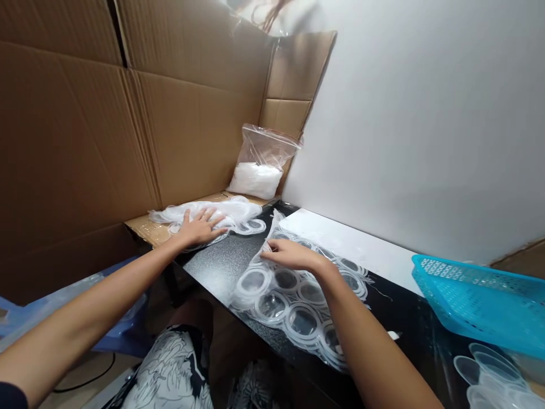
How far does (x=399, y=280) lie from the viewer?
0.486 meters

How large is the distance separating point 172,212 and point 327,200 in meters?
0.836

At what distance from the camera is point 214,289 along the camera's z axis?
1.153 ft

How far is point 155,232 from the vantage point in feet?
1.438

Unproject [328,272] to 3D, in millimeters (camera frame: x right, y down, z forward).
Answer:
(85, 143, 299)

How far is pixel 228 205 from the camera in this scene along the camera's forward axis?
0.559 metres

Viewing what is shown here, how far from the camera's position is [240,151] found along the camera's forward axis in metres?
0.611

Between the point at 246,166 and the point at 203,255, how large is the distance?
1.352 feet

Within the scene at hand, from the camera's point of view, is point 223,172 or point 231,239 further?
point 223,172

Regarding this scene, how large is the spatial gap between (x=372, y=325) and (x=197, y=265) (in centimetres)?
33.2

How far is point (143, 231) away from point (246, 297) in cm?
34.0

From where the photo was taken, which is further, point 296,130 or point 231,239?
point 296,130

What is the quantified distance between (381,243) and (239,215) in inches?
18.31

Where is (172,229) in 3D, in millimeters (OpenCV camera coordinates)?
(-275, 92, 457)

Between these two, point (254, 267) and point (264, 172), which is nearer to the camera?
point (254, 267)

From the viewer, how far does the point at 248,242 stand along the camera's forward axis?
1.623 ft

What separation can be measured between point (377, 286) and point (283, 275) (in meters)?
0.226

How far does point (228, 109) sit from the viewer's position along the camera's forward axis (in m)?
0.486

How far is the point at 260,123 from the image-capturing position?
0.621 meters

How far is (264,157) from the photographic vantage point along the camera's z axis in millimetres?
586

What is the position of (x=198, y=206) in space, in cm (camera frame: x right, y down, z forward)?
(-23.1, 0.7, 52.7)

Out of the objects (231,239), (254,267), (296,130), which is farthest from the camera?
(296,130)

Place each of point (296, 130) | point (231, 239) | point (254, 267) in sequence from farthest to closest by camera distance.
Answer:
point (296, 130) > point (231, 239) > point (254, 267)
